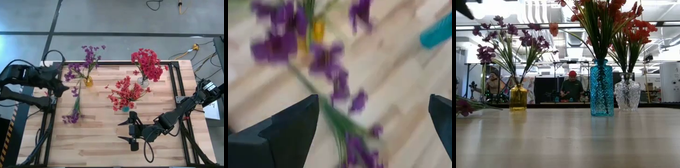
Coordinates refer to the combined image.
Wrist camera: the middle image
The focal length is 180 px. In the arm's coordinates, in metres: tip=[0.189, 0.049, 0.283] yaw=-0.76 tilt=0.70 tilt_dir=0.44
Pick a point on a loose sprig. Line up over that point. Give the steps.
Loose sprig: at (346, 134)
Where the gripper would land: (324, 118)
Offset right in the picture ≈ 0.049 m
Offset up in the picture ≈ -0.034 m
Picture right, in the arm's axes = (cos(yaw), sin(yaw)) = (cos(-0.76), sin(-0.76)) = (0.725, -0.689)
Picture up, in the arm's axes = (-sin(yaw), cos(yaw)) = (0.689, 0.725)
Move = offset right × picture right + offset up × picture up = 0.049 × (0.725, -0.689) + (-0.034) × (0.689, 0.725) = (0.012, -0.058) m
New position = tip + move = (0.189, 0.049) + (0.012, -0.058) = (0.201, -0.009) m
Distance to move = √(0.012² + (-0.058)²) = 0.059 m
Already lined up (within 0.02 m)? 0.059 ≥ 0.02, so no
